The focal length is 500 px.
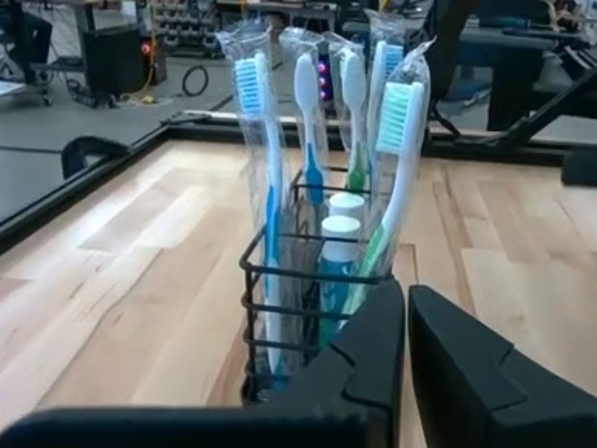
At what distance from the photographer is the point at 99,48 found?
10.876 ft

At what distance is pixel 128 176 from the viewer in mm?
623

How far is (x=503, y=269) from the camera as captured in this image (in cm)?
43.3

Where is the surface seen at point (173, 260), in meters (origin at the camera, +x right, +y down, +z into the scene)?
(-0.107, 0.031, 0.453)

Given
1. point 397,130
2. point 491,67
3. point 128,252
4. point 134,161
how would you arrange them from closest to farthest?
point 397,130
point 128,252
point 134,161
point 491,67

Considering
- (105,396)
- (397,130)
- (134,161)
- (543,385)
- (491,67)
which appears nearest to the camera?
(543,385)

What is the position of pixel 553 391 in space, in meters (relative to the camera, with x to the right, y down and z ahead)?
(0.032, 0.021, 0.059)

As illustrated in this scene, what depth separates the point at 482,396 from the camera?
0.06 metres

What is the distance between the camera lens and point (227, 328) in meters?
0.37

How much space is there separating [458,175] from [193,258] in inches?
14.34

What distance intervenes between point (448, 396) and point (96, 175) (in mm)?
580

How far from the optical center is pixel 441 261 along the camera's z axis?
44.5 cm

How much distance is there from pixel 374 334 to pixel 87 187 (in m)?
0.55

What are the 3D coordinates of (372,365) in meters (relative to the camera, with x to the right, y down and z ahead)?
(0.010, 0.020, 0.069)

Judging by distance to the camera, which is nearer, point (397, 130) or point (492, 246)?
point (397, 130)

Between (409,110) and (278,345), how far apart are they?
5.70 inches

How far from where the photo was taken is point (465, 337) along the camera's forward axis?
0.250 ft

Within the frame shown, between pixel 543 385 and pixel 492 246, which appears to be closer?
pixel 543 385

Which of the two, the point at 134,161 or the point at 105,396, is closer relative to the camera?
the point at 105,396

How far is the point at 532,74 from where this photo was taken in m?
0.92

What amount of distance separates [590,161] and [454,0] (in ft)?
1.22

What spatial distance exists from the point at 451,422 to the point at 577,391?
2.1cm

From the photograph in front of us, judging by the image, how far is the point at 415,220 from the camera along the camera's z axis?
1.711ft
